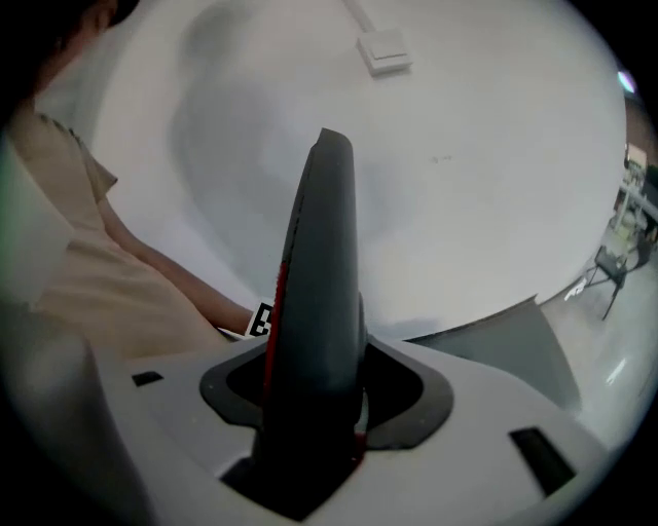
Is point <207, 254> further back in the scene than point <268, 139>?
1: Yes
2: No
1
what is distance of point <241, 234> to the camera
1: 246 millimeters
2: 74 millimeters
3: 450 millimeters
4: 135 millimeters
3
is point <401, 209> nearer to camera compared to point <374, 305>
1: Yes
2: No
1
How far from the camera would you say point <372, 143> is?
1: 282 millimeters
2: 141 millimeters
1
Could you estimate how far point <416, 148> is from the camera?
1: 138 millimeters
2: 275 millimeters
3: 548 millimeters
2
Now find how far point <241, 234> is from point <374, 305>.
1: 910 millimeters
2: 563 millimeters
3: 216 millimeters
4: 349 millimeters
2
